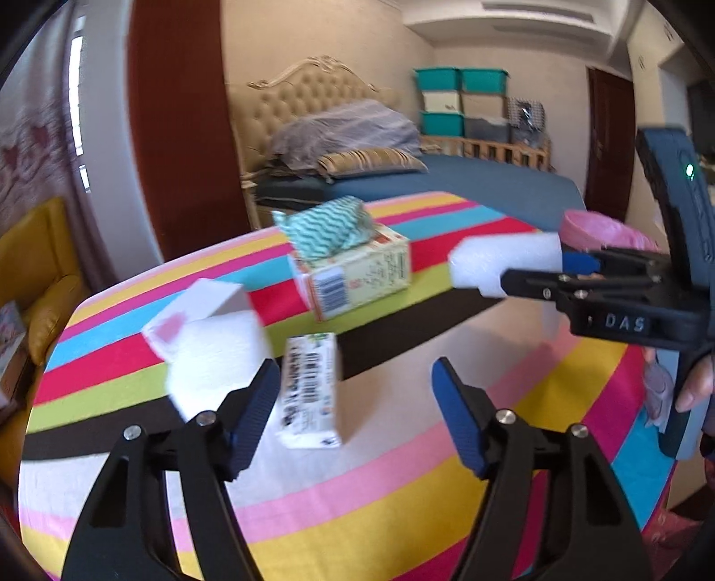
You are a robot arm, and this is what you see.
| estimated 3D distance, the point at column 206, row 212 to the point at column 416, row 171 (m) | 1.158 |
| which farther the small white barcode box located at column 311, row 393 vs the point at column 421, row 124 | point at column 421, row 124 |
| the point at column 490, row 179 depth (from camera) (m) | 1.276 |
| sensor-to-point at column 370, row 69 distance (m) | 2.243 |
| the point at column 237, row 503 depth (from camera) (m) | 0.113 |
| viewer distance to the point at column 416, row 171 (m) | 1.399 |
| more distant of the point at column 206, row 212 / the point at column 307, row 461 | point at column 206, row 212 |
